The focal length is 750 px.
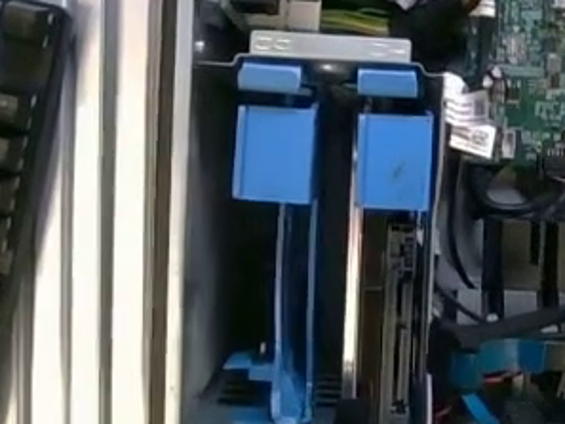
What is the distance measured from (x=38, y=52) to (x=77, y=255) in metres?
0.100

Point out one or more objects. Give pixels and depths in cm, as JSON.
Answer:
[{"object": "drive cage", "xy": [215, 413], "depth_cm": 24.8}, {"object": "disk", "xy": [396, 322], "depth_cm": 21.7}]

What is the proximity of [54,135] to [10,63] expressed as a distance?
4.4 centimetres

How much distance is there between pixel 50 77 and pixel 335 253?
0.182 meters

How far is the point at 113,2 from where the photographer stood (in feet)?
1.236

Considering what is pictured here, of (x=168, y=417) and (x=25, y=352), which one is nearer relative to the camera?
(x=168, y=417)

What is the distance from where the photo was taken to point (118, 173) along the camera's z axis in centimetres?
38.4

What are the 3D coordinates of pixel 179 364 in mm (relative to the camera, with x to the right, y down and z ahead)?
(-26, 40, 203)

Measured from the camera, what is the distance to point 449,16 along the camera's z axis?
0.884ft

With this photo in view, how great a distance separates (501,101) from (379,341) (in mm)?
166

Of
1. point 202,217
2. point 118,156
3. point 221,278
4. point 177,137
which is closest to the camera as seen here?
point 177,137

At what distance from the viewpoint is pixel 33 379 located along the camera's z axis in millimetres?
395

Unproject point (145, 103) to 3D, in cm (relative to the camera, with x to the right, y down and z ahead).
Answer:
(-6.6, -5.3, 37.7)

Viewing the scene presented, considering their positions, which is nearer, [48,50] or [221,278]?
[221,278]

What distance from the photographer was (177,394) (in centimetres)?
20.3

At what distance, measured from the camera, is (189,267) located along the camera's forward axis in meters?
0.204

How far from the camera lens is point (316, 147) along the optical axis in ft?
0.699

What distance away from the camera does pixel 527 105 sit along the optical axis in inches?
13.24
